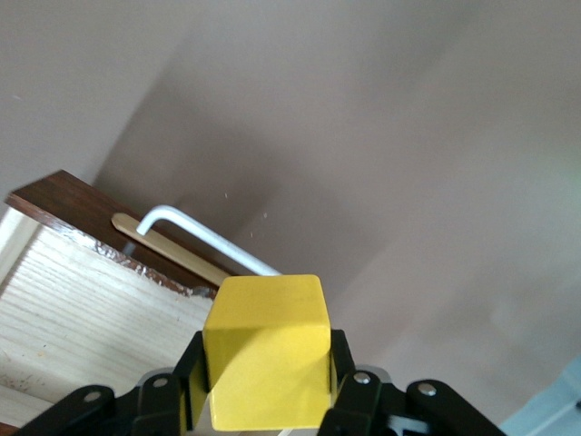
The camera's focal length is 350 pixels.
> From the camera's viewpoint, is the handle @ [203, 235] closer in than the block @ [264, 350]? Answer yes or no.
No.
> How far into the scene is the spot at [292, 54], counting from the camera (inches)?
The depth is 14.7in.
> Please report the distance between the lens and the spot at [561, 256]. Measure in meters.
It's 0.525m away.
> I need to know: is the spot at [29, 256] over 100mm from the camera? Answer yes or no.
Yes.
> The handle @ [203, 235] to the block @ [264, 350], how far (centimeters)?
roughly 18.1cm
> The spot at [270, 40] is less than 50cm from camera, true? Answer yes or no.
Yes.
